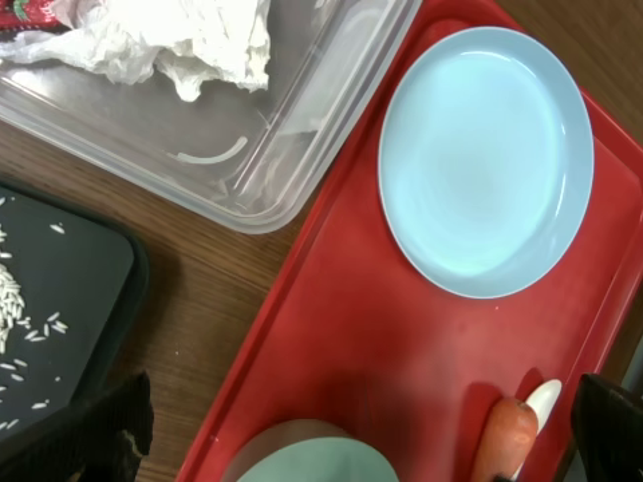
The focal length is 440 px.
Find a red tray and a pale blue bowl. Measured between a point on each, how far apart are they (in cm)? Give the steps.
Red tray: at (378, 355), depth: about 30.5 cm
Pale blue bowl: at (488, 139), depth: about 31.7 cm
Gap in the image plane: about 17.4 cm
Depth gap = 31.7 - 30.5 = 1.2 cm
Total distance = sqrt(gap in the image plane^2 + depth gap^2) = sqrt(17.4^2 + 1.2^2) = 17.4 cm
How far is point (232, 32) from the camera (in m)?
0.210
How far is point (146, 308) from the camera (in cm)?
24.4
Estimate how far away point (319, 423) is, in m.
0.281
